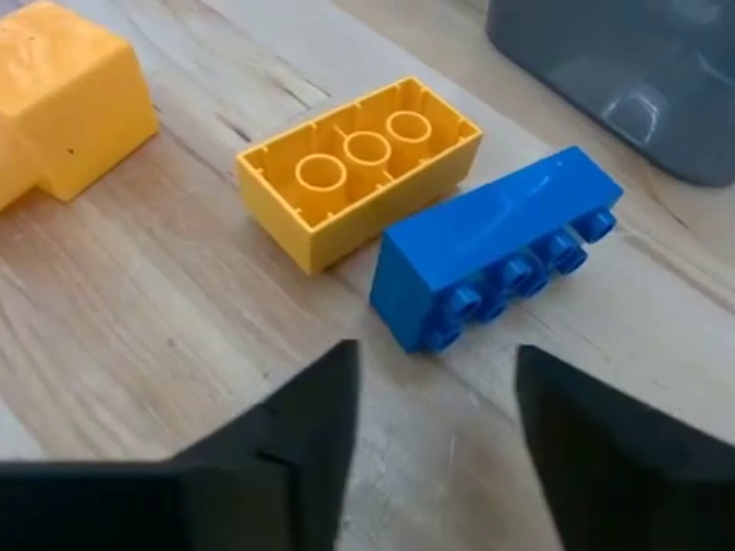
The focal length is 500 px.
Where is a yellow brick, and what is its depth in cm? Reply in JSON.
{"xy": [359, 166], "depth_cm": 13.5}
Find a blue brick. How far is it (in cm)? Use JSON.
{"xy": [492, 245], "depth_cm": 11.4}
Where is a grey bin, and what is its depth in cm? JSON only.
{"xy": [699, 69], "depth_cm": 15.5}
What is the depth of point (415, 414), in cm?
12.2
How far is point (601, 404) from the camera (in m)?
0.08
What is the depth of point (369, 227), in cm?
13.8
